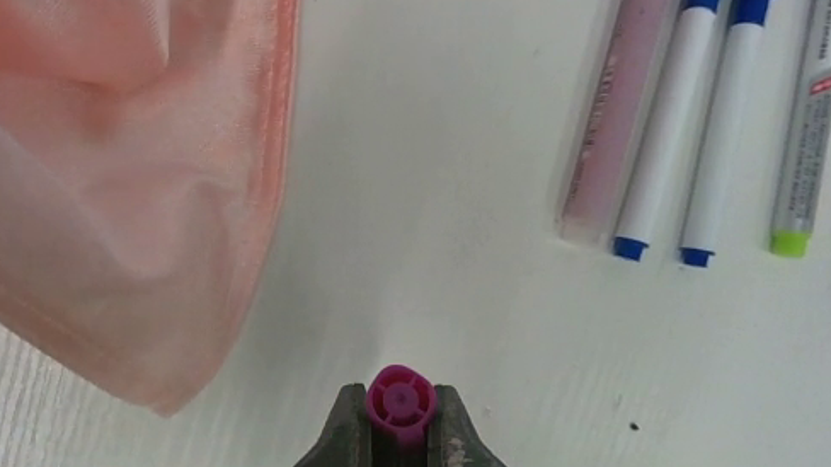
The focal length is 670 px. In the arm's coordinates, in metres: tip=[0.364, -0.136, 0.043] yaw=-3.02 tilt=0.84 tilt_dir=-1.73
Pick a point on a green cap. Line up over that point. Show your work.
Green cap: pixel (790, 246)
Going straight down, the gripper lands at: (370, 377)
Gap right in the image ≈ 0.133 m
Gap up in the image ≈ 0.035 m
Image right, in the arm's axes = (cos(yaw), sin(yaw)) = (cos(-3.02), sin(-3.02)) = (-0.993, -0.121)
Image up, in the arm's axes = (-sin(yaw), cos(yaw)) = (0.121, -0.993)
Move = gap right × image right + gap up × image up = 0.133 × (-0.993, -0.121) + 0.035 × (0.121, -0.993) = (-0.128, -0.051) m
New position = tip + move = (0.364, -0.136) + (-0.128, -0.051) = (0.236, -0.187) m
Distance to move = √((-0.128)² + (-0.051)²) = 0.138 m
Lined up before the move (within 0.02 m)? 0.138 ≥ 0.02, so no
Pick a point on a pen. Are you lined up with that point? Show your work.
Pen: pixel (818, 55)
Going straight down, the gripper lands at: (370, 377)
Gap right in the image ≈ 0.139 m
Gap up in the image ≈ 0.093 m
Image right, in the arm's axes = (cos(yaw), sin(yaw)) = (cos(-3.02), sin(-3.02)) = (-0.993, -0.121)
Image up, in the arm's axes = (-sin(yaw), cos(yaw)) = (0.121, -0.993)
Move = gap right × image right + gap up × image up = 0.139 × (-0.993, -0.121) + 0.093 × (0.121, -0.993) = (-0.127, -0.109) m
New position = tip + move = (0.364, -0.136) + (-0.127, -0.109) = (0.237, -0.245) m
Distance to move = √((-0.127)² + (-0.109)²) = 0.167 m
Lined up (within 0.02 m)? 0.167 ≥ 0.02, so no
